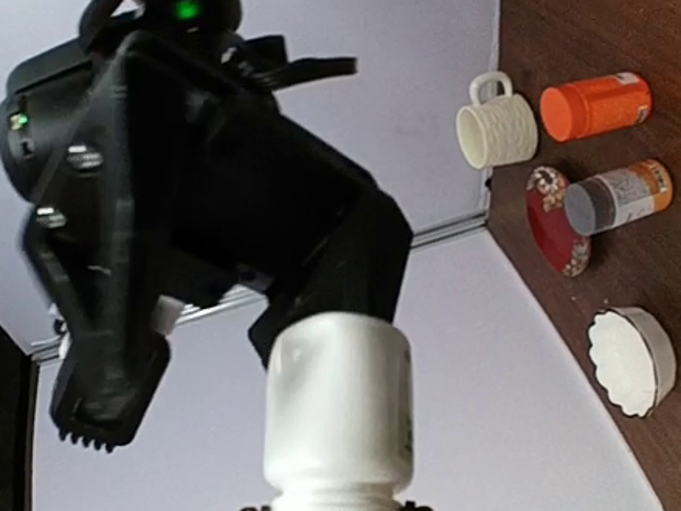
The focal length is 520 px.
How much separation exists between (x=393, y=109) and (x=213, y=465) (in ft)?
2.079

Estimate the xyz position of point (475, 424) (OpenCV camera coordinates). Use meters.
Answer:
(0.206, 0.256, 0.749)

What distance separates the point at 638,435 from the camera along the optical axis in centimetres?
61.3

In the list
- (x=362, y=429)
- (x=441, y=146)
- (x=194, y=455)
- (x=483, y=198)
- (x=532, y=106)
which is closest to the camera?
(x=362, y=429)

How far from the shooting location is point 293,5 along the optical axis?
650 mm

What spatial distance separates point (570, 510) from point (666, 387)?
0.248m

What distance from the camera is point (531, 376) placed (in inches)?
30.86

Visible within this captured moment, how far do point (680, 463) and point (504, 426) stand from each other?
0.277 metres

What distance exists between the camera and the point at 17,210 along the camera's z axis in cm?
72.4

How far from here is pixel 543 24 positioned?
57.3 centimetres

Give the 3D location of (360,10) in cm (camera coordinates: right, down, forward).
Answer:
(2.9, -34.3, 67.8)

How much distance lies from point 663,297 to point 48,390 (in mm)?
1031

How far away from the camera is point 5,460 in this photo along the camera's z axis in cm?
238.1

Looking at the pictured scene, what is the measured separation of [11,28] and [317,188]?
2.078 feet

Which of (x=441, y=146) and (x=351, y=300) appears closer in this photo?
(x=351, y=300)

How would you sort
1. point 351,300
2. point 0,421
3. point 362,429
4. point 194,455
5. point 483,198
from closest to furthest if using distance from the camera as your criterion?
point 362,429
point 351,300
point 194,455
point 483,198
point 0,421

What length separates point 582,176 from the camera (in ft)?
2.001

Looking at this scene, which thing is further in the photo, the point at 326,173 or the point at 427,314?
the point at 427,314

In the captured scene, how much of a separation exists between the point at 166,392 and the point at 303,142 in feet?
2.716

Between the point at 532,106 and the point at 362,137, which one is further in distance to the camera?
the point at 362,137

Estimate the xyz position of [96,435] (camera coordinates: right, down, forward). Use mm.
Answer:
(-94, 70, 179)

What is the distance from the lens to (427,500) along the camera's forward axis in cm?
68.2

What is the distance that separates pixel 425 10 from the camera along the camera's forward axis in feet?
2.303
